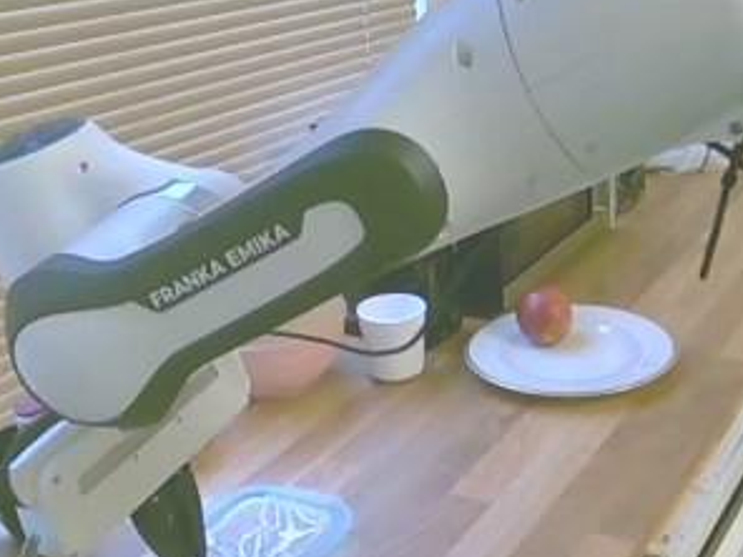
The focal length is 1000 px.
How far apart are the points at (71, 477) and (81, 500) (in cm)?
1.9
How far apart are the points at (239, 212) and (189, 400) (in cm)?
30.0
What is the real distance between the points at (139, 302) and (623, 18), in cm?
25.4
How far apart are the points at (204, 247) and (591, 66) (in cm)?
18.8
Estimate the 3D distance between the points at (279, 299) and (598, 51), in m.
0.178
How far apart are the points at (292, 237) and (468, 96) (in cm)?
9.8
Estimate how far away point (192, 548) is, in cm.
76.2
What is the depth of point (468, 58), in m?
0.424
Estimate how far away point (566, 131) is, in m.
0.426
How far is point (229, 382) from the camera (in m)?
0.751
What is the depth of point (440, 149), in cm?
42.9
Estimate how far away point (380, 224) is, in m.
0.433
